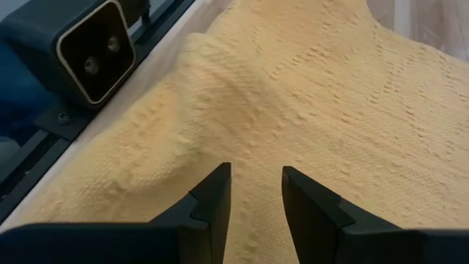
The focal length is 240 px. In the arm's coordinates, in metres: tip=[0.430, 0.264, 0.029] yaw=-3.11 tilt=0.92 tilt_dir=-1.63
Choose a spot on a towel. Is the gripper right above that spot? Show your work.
Towel: pixel (253, 157)
Spot straight below the gripper: (247, 190)
Gap right in the picture ≈ 0.004 m
Gap up in the picture ≈ 0.019 m
Picture right, in the arm's axes = (cos(yaw), sin(yaw)) = (cos(-3.11), sin(-3.11)) = (-1.000, -0.032)
Picture up, in the arm's axes = (-sin(yaw), cos(yaw)) = (0.032, -1.000)
Move = gap right · picture right + gap up · picture up = 0.004 · (-1.000, -0.032) + 0.019 · (0.032, -1.000) = (-0.003, -0.019) m
Goal = tip + move = (0.430, 0.264) + (-0.003, -0.019) = (0.427, 0.245) m
Length of the move = √((-0.003)² + (-0.019)²) = 0.019 m
Lined up (within 0.02 m)? 0.019 < 0.02, so yes
